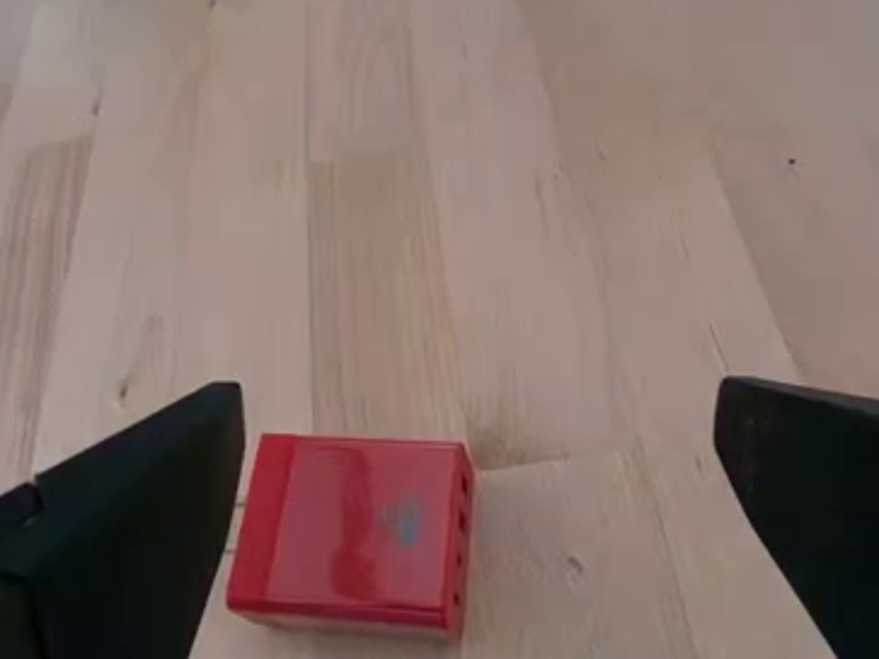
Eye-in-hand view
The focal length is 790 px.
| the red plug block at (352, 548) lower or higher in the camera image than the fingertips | lower |
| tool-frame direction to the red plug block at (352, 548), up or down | down |
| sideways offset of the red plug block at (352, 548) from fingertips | 2.6 cm to the left |
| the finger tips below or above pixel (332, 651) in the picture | above |
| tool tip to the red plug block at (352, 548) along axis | 6.0 cm |
